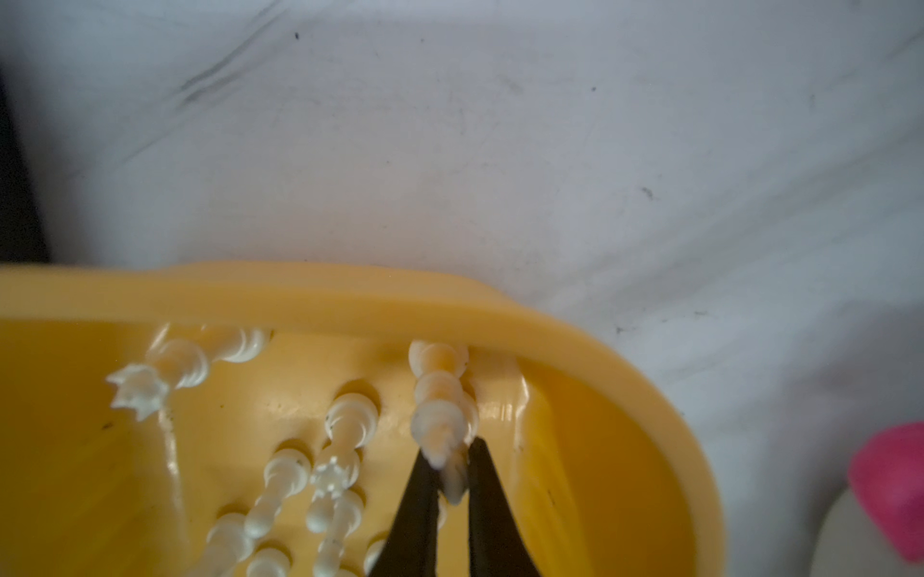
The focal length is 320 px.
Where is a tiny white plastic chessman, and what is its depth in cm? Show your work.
Position in the image: (178, 361)
Edges: (174, 339), (199, 383)
Size in the image = √((199 − 174)² + (383 − 339)²) = 51 px
True size ≈ 1.2 cm
Distance from the camera = focal length × true size / size in the image = 320 × 1.2 / 51 = 7.5 cm
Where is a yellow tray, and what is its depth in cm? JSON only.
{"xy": [117, 489], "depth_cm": 10.7}
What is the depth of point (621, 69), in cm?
9.6
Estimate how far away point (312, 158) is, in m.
0.100
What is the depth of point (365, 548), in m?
0.130
